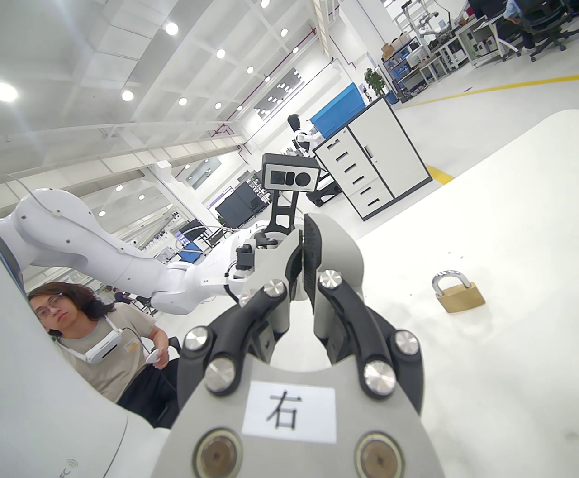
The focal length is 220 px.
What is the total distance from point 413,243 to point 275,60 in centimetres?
658.0

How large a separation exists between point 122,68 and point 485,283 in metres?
4.528

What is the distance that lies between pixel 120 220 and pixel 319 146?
17.350ft

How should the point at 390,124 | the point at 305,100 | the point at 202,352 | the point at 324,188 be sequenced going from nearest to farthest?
1. the point at 202,352
2. the point at 390,124
3. the point at 324,188
4. the point at 305,100

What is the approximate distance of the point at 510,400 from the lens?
0.154 meters

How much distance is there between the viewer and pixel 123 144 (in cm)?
408.8

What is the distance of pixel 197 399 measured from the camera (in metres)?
0.052

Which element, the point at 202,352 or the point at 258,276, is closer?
the point at 202,352

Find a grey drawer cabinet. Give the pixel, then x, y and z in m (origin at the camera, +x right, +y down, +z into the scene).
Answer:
(370, 167), at (0.590, -0.413, 1.621)

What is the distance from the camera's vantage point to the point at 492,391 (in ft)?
0.552

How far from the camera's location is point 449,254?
32.5 centimetres

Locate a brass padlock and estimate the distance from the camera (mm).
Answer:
[458, 294], 239 mm

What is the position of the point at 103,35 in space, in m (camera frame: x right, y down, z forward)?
(-2.407, -2.364, 2.440)

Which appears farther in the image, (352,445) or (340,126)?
(340,126)

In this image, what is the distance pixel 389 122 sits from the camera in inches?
59.24

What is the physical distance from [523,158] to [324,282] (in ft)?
1.650

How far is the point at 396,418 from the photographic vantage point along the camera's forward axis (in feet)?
0.159

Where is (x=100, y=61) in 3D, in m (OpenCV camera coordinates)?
(-2.611, -2.174, 2.656)

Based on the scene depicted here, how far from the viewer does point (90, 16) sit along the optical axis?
2.166 meters
